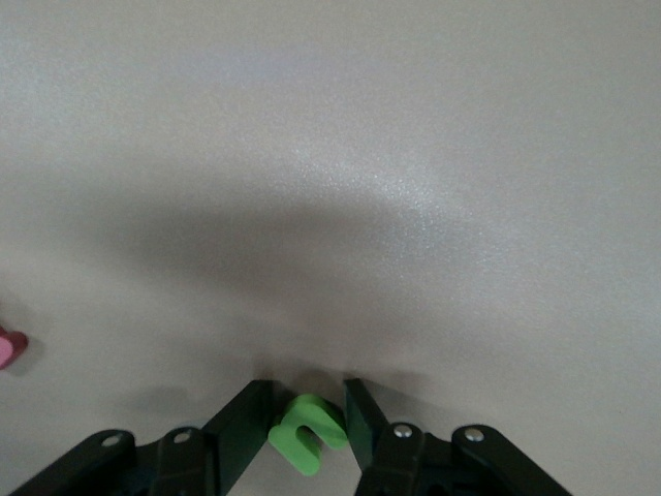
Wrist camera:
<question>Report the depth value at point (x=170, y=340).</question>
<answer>16.1 centimeters</answer>
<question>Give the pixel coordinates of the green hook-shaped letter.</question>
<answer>(x=307, y=433)</answer>
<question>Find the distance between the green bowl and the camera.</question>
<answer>green bowl not found</answer>
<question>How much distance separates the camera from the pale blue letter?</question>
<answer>not found</answer>
